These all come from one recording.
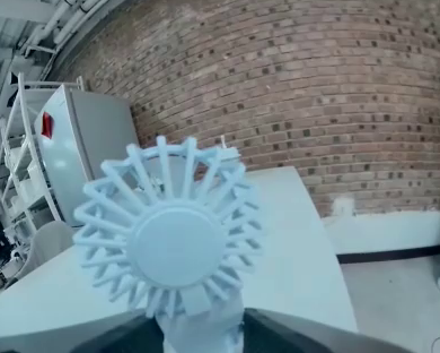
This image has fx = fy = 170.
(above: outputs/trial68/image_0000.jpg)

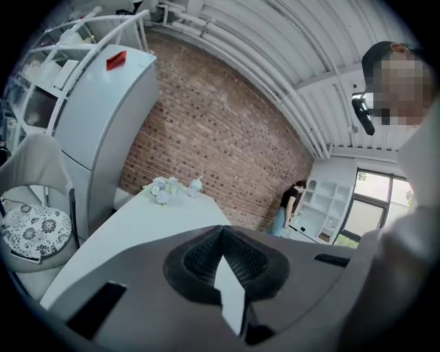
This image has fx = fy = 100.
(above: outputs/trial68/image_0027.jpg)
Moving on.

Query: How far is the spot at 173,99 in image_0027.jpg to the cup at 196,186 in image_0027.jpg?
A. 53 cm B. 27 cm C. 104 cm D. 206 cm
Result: C
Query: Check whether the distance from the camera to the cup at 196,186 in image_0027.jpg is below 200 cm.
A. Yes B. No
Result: A
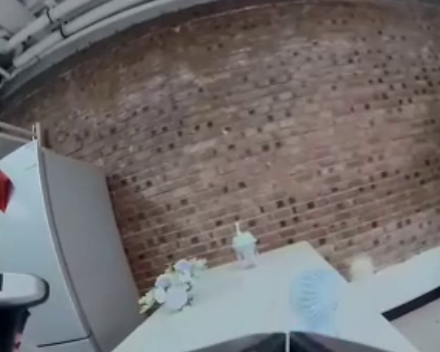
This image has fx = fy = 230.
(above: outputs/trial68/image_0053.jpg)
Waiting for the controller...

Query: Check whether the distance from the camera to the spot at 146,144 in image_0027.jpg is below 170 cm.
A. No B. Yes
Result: B
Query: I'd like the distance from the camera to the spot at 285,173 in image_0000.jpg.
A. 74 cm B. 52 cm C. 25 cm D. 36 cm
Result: A
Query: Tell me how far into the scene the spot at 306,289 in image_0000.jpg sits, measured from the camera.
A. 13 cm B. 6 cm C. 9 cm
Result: A
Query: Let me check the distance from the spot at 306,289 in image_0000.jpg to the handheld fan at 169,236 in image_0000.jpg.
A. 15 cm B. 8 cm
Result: A
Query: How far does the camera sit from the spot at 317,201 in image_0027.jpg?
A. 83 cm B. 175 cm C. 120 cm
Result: B
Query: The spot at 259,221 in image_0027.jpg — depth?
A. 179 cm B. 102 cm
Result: A
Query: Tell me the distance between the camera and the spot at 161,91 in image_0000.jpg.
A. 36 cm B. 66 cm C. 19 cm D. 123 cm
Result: D
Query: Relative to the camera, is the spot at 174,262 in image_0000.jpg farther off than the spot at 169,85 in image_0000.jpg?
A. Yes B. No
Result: B
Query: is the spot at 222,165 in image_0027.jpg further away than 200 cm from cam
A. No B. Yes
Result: A
